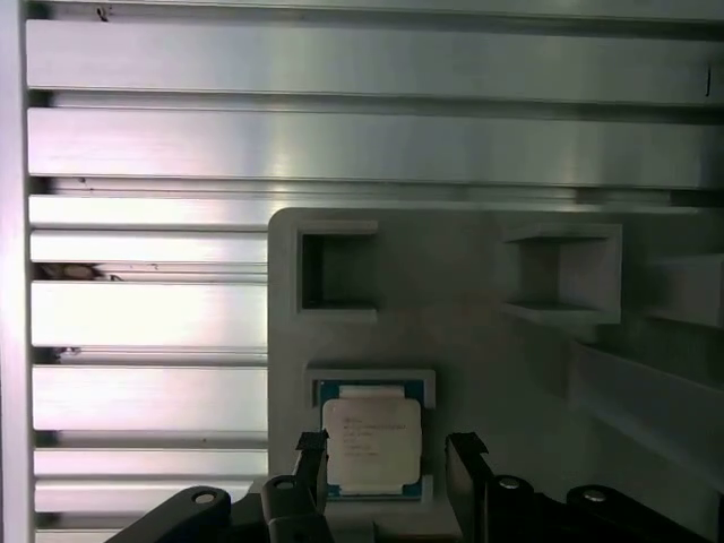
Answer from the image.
Prompt: Determine the distance from the bench at (x=341, y=148) to the cpu at (x=372, y=445). Report lengths in centimetres. No need to be exact. Write numbers in words.
Response: Thirteen centimetres

Prompt: how far the spot at pixel (x=579, y=473) from the tray at (x=498, y=375)
Report lengths in centimetres. No need to be exact. Write numbers in words.
Response: Six centimetres

Prompt: Order the bench at (x=341, y=148) and the spot at pixel (x=300, y=284) by distance to the camera: which is closest?
Response: The spot at pixel (x=300, y=284)

Prompt: Estimate the camera's range to the cpu at (x=372, y=445). Report lengths in centimetres. No need to be exact. Write numbers in words.
Response: Nineteen centimetres

Prompt: the depth at the tray at (x=498, y=375)? Report lengths in centimetres. No need to be exact. Write numbers in words.
Response: Twenty-one centimetres

